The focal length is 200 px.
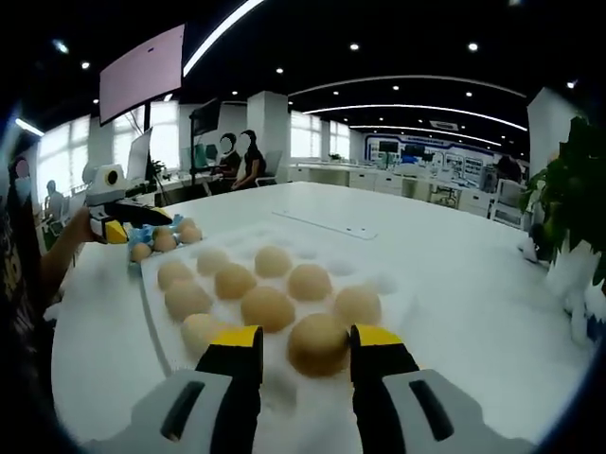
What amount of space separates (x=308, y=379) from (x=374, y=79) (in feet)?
15.04

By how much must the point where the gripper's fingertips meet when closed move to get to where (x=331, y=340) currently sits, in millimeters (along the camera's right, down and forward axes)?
(4, 8, -20)

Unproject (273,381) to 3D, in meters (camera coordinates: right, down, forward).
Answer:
(-0.022, 0.098, 0.106)

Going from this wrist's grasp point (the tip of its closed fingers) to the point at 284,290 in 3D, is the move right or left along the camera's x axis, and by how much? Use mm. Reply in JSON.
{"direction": "left", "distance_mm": 32}

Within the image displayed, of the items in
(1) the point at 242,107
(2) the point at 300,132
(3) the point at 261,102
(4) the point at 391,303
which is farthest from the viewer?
(2) the point at 300,132

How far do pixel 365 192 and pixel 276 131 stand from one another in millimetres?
3984

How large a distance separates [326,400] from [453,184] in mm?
2973

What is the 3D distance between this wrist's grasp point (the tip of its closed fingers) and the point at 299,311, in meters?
0.04

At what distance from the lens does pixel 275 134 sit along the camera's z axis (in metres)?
4.10

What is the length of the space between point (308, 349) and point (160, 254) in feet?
0.84

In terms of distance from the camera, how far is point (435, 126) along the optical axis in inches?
182.58

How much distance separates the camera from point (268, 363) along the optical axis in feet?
0.38

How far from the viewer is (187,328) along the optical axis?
0.11 meters

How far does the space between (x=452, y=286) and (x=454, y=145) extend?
7.14m

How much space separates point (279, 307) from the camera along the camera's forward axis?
14.5cm

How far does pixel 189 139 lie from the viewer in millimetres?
3724

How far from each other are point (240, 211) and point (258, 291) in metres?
0.47

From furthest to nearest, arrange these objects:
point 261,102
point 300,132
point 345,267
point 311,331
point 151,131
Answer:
point 300,132, point 261,102, point 151,131, point 345,267, point 311,331

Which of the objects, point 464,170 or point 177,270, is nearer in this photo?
point 177,270

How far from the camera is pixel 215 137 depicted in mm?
4191

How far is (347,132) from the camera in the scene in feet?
19.34

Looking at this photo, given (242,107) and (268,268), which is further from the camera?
(242,107)

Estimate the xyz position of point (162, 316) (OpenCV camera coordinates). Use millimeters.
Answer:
(-126, 72, 131)

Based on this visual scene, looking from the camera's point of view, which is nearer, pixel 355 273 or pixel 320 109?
pixel 355 273

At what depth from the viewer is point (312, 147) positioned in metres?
5.96

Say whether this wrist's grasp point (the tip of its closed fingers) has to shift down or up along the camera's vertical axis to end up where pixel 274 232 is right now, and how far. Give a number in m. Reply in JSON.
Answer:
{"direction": "up", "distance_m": 0.059}

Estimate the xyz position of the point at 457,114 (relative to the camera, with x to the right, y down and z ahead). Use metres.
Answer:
(4.142, -3.270, 3.511)
